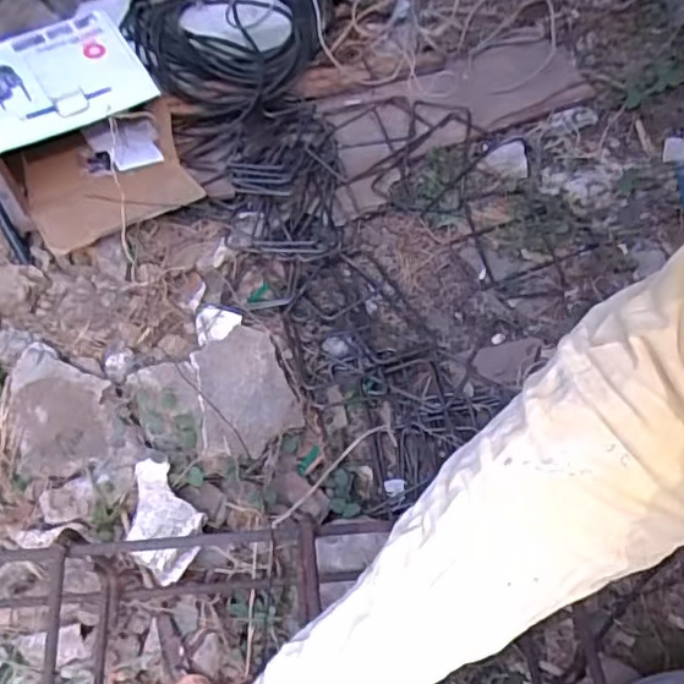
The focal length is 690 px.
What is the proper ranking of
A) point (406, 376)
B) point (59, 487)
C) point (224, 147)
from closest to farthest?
point (59, 487) → point (406, 376) → point (224, 147)

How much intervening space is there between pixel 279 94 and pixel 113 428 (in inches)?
23.09

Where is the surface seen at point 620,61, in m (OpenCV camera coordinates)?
(0.462, -0.464, 1.173)

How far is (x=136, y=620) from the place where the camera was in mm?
652

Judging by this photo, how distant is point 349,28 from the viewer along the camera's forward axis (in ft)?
3.80

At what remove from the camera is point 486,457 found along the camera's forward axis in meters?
0.31

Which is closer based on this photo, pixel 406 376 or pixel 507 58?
pixel 406 376

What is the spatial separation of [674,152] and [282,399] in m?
0.71

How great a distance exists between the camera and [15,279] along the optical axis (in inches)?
33.75

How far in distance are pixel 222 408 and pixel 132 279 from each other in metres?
0.23

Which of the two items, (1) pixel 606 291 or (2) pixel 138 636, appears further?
(1) pixel 606 291

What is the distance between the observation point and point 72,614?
0.65 metres

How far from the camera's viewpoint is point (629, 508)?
0.30 m

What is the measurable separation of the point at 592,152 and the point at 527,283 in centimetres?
28.6

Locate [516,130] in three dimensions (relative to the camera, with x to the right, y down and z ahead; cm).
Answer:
(26.6, -32.3, 107.1)

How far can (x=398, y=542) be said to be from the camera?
333mm

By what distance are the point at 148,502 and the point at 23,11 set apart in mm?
909

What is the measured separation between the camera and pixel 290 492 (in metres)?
0.73

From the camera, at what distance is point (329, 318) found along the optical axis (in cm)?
85.8

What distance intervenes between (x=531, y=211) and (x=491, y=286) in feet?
0.49

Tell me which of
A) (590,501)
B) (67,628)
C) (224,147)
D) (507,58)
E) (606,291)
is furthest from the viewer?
(507,58)

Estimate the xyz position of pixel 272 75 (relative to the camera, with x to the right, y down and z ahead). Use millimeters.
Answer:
(-106, -403, 1048)

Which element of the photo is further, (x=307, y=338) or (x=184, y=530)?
(x=307, y=338)
